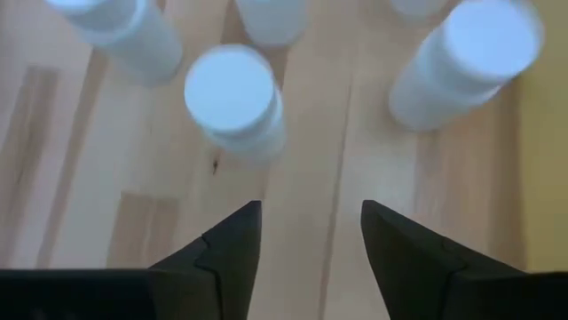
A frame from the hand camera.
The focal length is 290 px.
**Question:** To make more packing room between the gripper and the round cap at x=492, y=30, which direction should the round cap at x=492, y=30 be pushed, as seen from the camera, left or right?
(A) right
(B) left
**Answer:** (A)

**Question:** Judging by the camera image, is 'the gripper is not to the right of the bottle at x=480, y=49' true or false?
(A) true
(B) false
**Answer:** (A)

